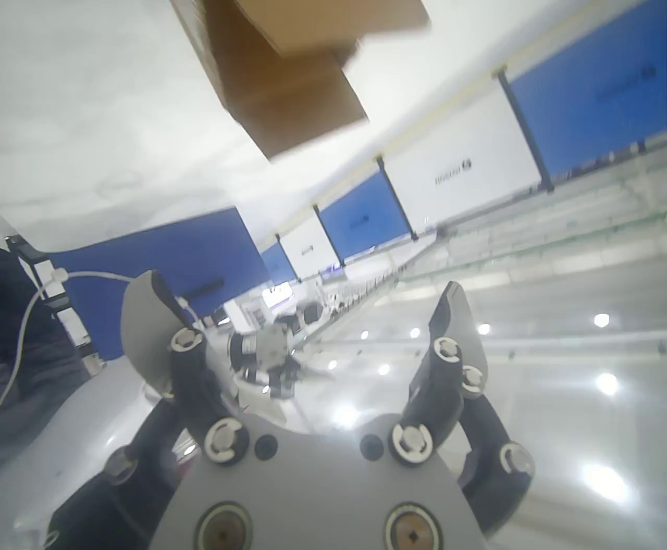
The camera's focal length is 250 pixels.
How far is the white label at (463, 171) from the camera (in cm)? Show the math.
True size ≈ 104.2 cm
Opposite edges: (440, 121), (480, 208)
Size in the image = √((480 − 440)² + (208 − 121)²) = 96 px
Depth = focal length × true size / size in the image = 250 × 104.2 / 96 = 271.4 cm
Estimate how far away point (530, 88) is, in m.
2.047
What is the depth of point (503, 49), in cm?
177.9
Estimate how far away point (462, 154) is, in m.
2.621
